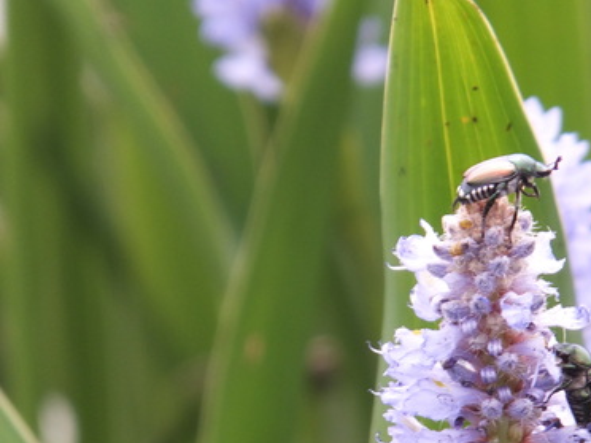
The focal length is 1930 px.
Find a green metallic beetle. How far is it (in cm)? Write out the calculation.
Pixel: (502, 181)
Edge pixels: (455, 199), (558, 164)
Size in the image = √((558 − 455)² + (199 − 164)²) = 109 px
Physical size ≈ 1.2 cm
Distance = focal length × physical size ÷ size in the image = 1930 × 1.2 ÷ 109 = 21.2 cm
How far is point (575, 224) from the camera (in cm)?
26.3
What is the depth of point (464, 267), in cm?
20.8
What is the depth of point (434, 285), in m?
0.21
